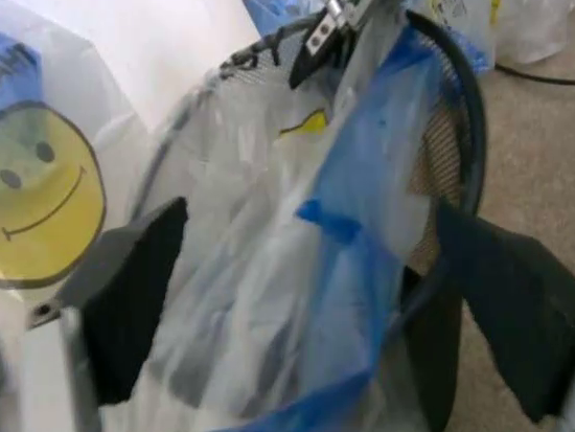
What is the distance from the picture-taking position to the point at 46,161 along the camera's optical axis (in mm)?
304

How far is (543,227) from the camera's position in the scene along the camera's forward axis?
0.448m

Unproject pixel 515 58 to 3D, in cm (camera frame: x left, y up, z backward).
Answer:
(-43.4, 22.5, -65.1)

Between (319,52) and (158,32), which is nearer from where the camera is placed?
(319,52)

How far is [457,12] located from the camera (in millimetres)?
668

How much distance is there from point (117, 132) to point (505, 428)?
489mm

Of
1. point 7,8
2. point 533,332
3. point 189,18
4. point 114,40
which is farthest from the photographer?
point 189,18

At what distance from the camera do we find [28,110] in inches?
12.04

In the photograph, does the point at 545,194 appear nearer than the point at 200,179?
No

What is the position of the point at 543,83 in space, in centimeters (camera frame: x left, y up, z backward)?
(-44.2, 17.2, -59.4)

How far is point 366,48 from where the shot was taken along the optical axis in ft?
0.709

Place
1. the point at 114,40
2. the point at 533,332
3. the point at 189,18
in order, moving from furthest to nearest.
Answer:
the point at 189,18 > the point at 114,40 > the point at 533,332

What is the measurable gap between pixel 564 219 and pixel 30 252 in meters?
0.588

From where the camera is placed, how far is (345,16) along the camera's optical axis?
241 millimetres

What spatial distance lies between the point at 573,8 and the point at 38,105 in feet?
2.862

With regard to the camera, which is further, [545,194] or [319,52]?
[545,194]

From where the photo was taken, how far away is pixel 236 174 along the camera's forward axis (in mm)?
288

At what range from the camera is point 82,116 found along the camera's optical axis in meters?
0.364

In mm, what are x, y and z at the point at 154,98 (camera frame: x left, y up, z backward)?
(181, 120, -458)

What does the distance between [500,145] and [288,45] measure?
0.455 m

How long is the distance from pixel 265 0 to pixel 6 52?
86.4 centimetres

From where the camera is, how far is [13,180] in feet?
0.919

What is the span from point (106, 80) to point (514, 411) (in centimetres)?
53.2
